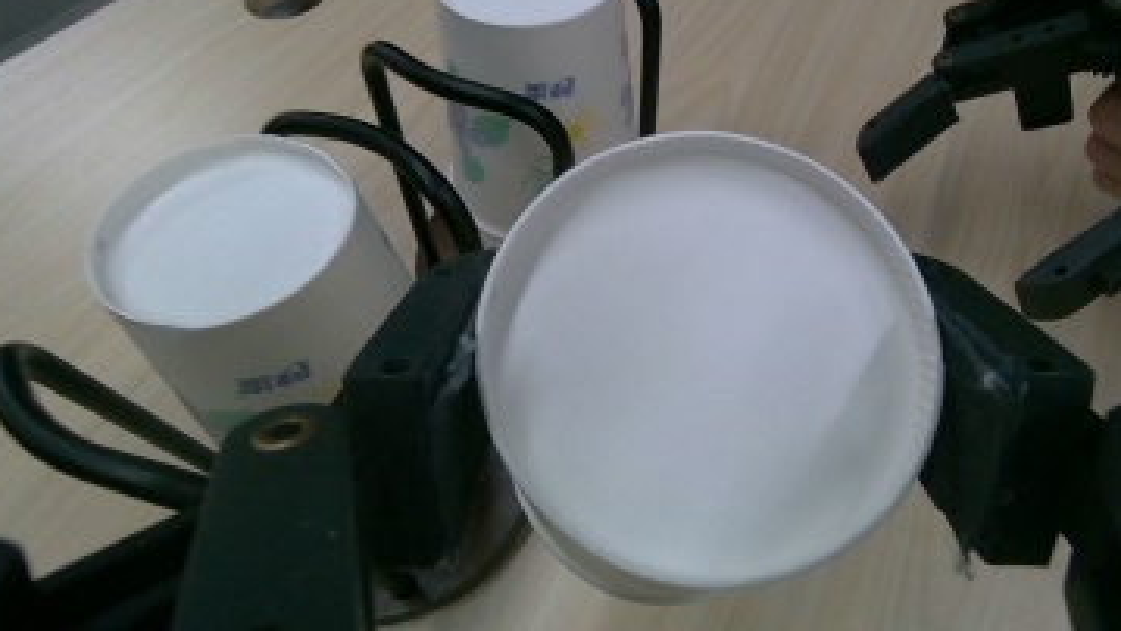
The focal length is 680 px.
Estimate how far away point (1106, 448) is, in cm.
6.5
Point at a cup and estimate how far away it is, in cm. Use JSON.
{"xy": [251, 279], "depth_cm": 13.4}
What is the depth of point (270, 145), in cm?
15.4
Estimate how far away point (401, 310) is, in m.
0.084
